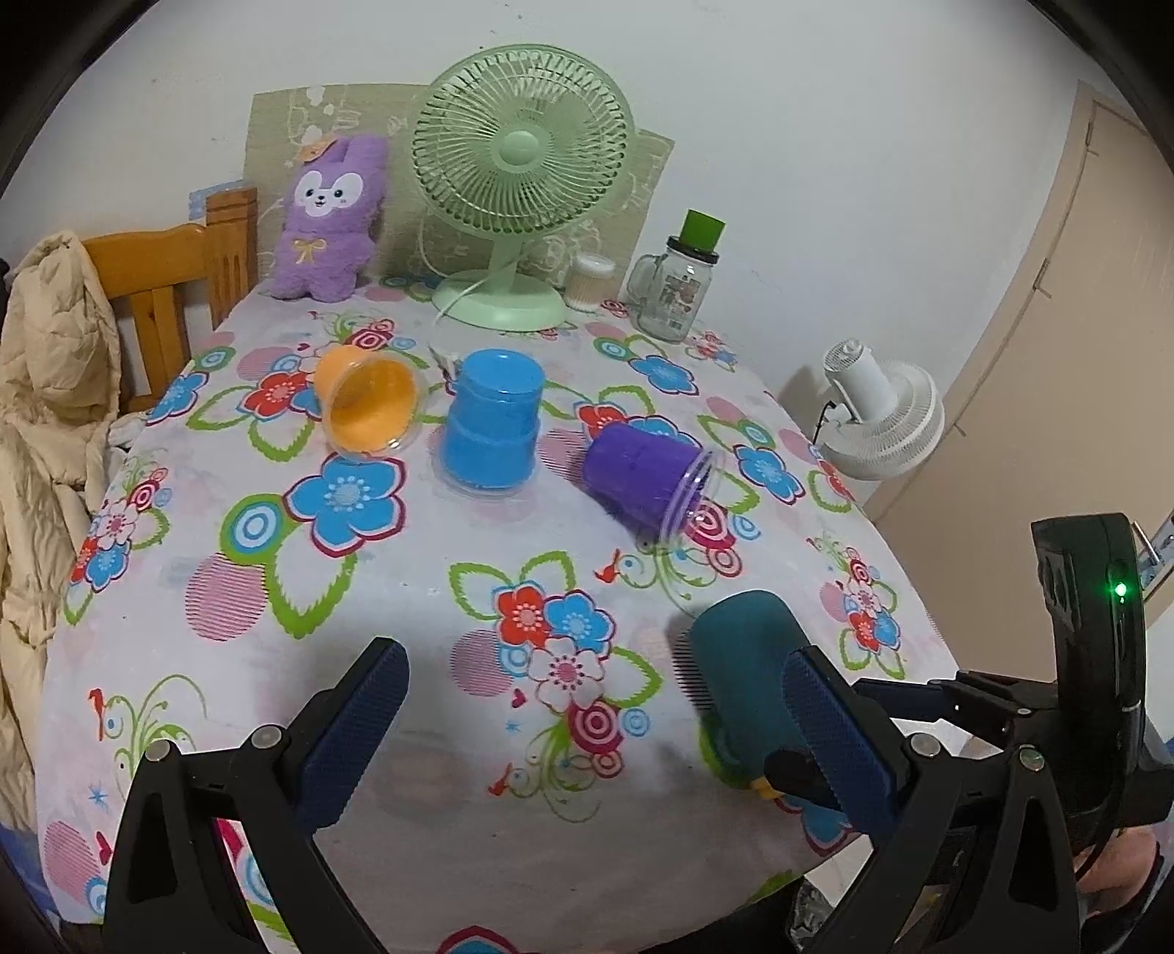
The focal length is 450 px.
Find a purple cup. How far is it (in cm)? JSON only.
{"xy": [658, 478], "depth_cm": 27.5}
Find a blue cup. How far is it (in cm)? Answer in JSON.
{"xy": [491, 432], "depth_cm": 26.6}
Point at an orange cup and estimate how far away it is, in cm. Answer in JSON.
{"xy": [368, 392], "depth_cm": 31.2}
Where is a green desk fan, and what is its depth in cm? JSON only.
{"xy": [523, 133], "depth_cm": 29.0}
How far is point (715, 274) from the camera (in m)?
0.670
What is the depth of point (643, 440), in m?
0.293
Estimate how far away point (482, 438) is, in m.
0.268
